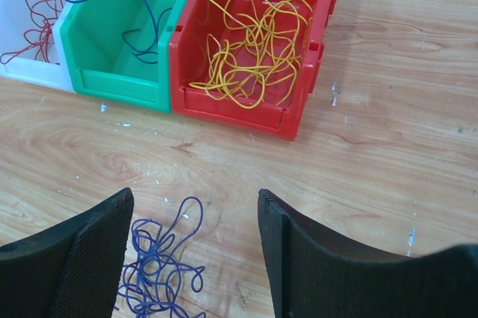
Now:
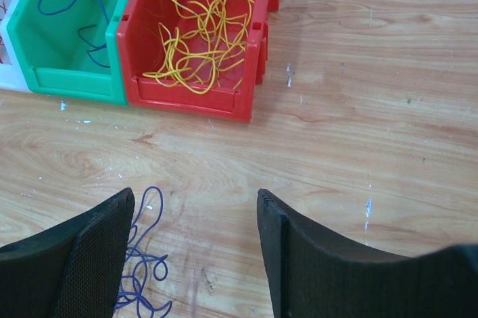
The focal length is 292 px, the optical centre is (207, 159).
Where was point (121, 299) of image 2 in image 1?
[155, 306]
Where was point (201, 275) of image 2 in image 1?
[235, 288]
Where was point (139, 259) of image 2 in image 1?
[173, 267]
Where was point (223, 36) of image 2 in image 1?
[269, 50]
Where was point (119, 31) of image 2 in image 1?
[171, 41]
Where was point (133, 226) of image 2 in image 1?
[170, 234]
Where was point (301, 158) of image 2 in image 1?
[343, 179]
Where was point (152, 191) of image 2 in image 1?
[190, 200]
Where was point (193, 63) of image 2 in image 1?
[239, 76]
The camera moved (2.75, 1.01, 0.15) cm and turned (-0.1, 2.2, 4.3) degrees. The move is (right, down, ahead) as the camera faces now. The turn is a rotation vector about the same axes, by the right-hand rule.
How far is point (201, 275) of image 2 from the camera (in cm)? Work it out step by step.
Match in image 1: (235, 288)
Lens distortion: small
Corrected for the turn = (235, 288) rotated by (0.1, -2.2, -4.3) degrees = (233, 285)
Disparity in x = 233 - 201 = 32 px
Pixels from centre = 233 - 207 = 26 px
Depth = (focal length · move right - pixels from centre · move ahead) / disparity = (292 · 2.75 - 26 · 0.15) / 32 = (803 - 3.9) / 32 = 799.1 / 32 = 25.0 cm
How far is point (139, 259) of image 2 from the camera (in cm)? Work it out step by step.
Match in image 1: (173, 267)
Lens distortion: small
Corrected for the turn = (173, 267) rotated by (0.1, -2.2, -4.3) degrees = (170, 270)
Disparity in x = 170 - 139 = 31 px
Pixels from centre = 170 - 207 = -37 px
Depth = (focal length · move right - pixels from centre · move ahead) / disparity = (292 · 2.75 - (-37) · 0.15) / 31 = (803 - (-5.55)) / 31 = 808.55 / 31 = 26.1 cm
